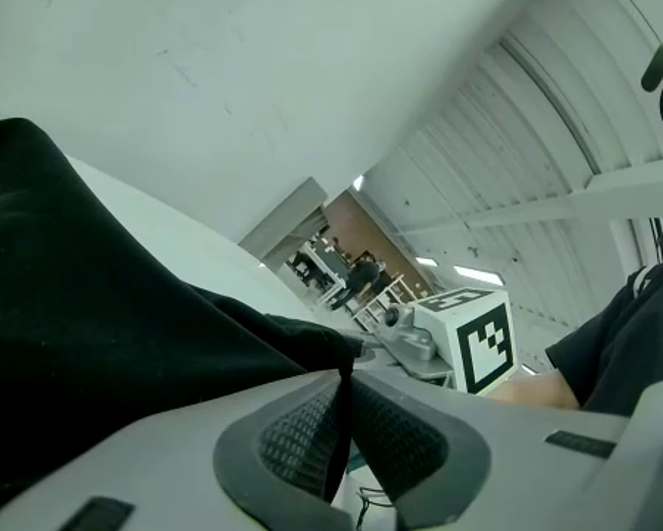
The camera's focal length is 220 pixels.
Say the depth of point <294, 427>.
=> approx. 72 mm
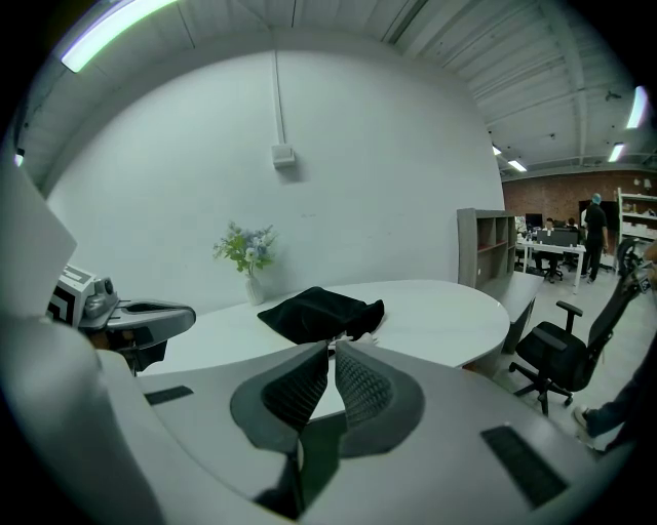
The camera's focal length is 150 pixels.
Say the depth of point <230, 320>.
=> approx. 483 mm
